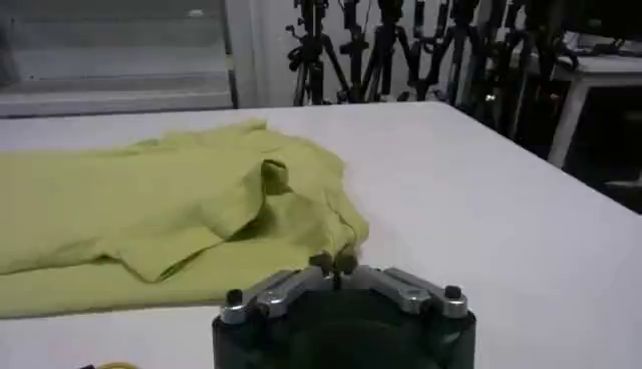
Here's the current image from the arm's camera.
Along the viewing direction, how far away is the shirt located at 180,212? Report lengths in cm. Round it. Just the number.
29
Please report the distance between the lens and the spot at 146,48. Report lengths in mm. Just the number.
1289
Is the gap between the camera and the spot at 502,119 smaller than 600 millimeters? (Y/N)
N
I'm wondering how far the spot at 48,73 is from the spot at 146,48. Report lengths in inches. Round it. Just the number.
16
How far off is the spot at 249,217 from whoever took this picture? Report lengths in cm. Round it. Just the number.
27
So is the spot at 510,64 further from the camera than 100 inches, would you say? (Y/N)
N
